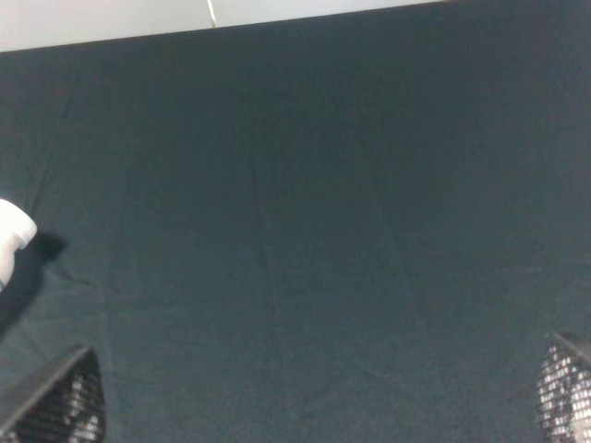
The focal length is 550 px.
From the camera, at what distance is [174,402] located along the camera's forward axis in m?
0.367

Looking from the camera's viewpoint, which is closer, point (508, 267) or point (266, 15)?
point (508, 267)

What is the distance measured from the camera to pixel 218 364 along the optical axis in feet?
1.255

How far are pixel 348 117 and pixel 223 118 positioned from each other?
0.406 ft

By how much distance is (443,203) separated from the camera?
0.456 meters

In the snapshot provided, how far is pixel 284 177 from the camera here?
491 millimetres

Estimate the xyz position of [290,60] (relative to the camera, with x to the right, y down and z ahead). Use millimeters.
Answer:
(-3, -179, 605)

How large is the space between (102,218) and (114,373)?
14.9cm

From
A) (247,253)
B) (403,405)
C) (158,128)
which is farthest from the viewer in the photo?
(158,128)

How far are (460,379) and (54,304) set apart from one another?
0.981 feet

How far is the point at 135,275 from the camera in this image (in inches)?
17.20

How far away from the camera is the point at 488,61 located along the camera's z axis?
0.571 metres

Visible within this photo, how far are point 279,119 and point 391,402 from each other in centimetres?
29.6

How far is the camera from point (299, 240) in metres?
0.445

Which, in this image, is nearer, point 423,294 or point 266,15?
point 423,294

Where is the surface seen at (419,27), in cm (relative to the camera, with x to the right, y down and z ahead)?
(14.0, -22.0, 62.3)

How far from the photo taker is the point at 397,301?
401 millimetres

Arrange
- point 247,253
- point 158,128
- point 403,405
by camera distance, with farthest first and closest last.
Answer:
1. point 158,128
2. point 247,253
3. point 403,405

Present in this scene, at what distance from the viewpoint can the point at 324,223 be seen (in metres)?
0.454

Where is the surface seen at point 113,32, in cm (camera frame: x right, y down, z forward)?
(-21.5, -23.0, 67.2)

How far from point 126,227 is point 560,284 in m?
0.339

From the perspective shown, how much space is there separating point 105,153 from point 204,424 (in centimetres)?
28.9

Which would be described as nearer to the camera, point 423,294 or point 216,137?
point 423,294
